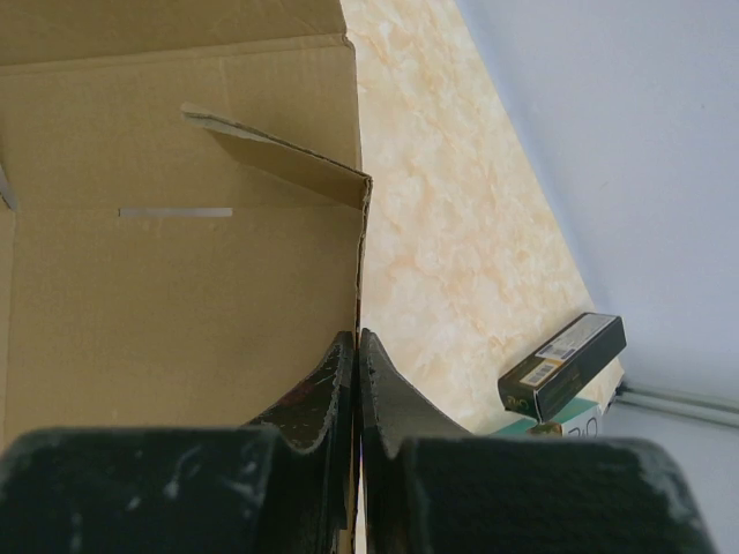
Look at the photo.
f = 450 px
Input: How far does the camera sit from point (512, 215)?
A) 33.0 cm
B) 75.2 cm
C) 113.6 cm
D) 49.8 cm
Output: D)
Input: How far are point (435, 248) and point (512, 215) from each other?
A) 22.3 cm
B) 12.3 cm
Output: B)
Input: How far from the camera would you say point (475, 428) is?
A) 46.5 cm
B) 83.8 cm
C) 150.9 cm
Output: A)
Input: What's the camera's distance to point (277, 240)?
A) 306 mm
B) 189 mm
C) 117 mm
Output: B)
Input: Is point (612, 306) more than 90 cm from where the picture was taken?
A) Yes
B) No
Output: B)
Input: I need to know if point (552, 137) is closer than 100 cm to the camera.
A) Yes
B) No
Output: A)
